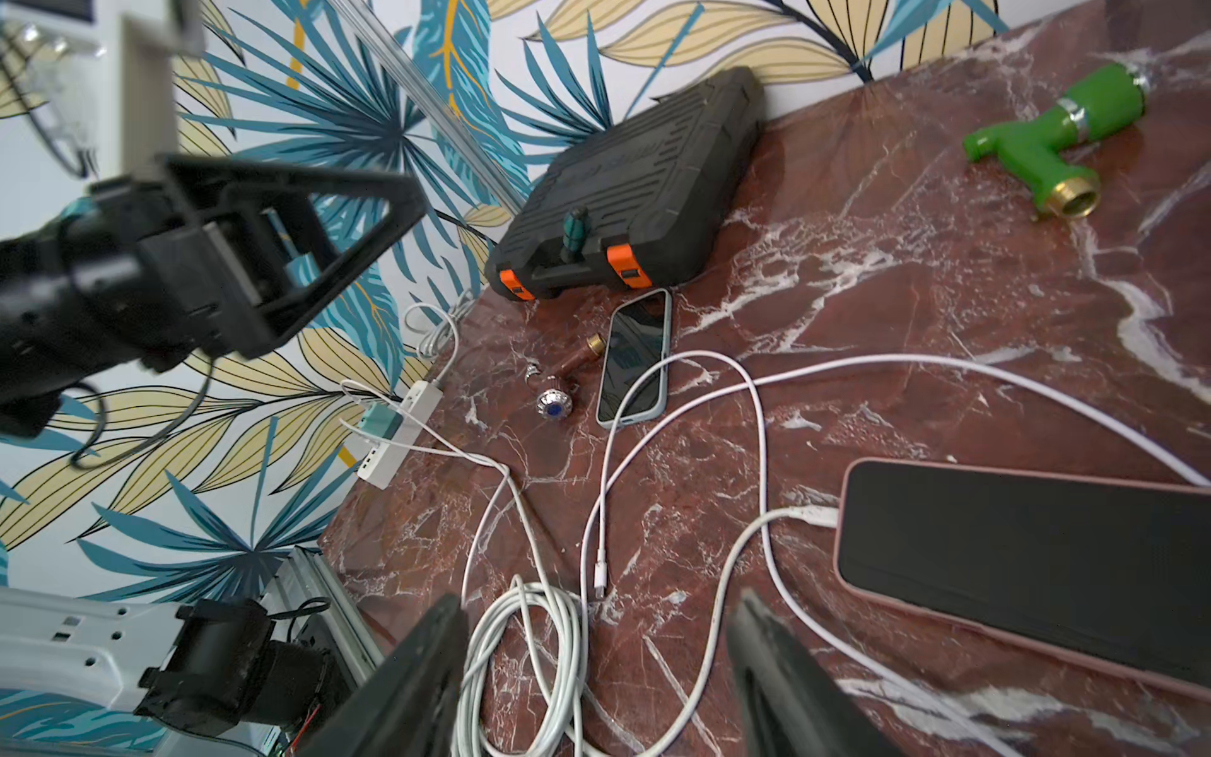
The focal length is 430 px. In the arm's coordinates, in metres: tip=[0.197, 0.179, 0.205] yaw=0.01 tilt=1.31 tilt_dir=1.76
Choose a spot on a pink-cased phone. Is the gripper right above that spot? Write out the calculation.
Pink-cased phone: pixel (1070, 655)
Where the gripper would land: (824, 738)
Offset right in the picture ≈ 0.105 m
Offset up in the picture ≈ 0.018 m
Picture right, in the arm's axes = (cos(yaw), sin(yaw)) = (cos(0.01), sin(0.01)) = (1.000, 0.010)
Picture up, in the arm's axes = (-sin(yaw), cos(yaw)) = (-0.010, 1.000)
Move = offset right × picture right + offset up × picture up = 0.105 × (1.000, 0.010) + 0.018 × (-0.010, 1.000) = (0.105, 0.019) m
New position = tip + move = (0.197, 0.179) + (0.105, 0.019) = (0.302, 0.198) m
Distance to move = √(0.105² + 0.019²) = 0.107 m
Lined up (within 0.02 m)? 0.107 ≥ 0.02, so no
